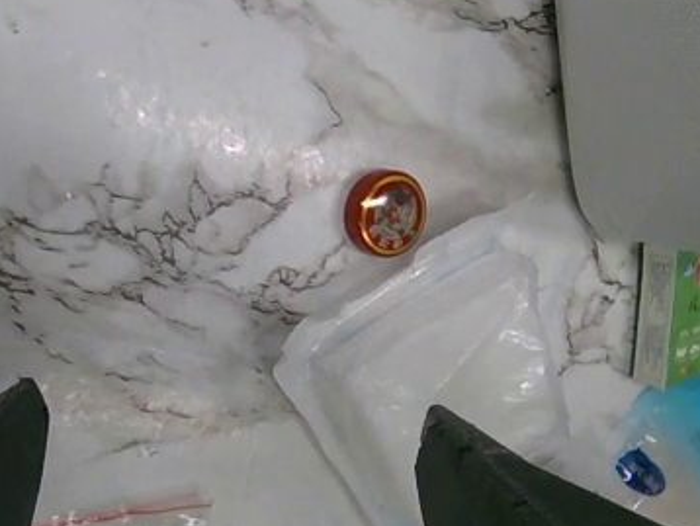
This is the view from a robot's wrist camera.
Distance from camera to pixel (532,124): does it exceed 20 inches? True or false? False
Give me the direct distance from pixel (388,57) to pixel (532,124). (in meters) 0.062 meters
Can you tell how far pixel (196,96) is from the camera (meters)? 0.201 meters
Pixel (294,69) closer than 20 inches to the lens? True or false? True
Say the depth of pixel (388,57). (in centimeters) 23.2 centimeters
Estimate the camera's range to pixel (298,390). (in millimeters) 232 millimeters
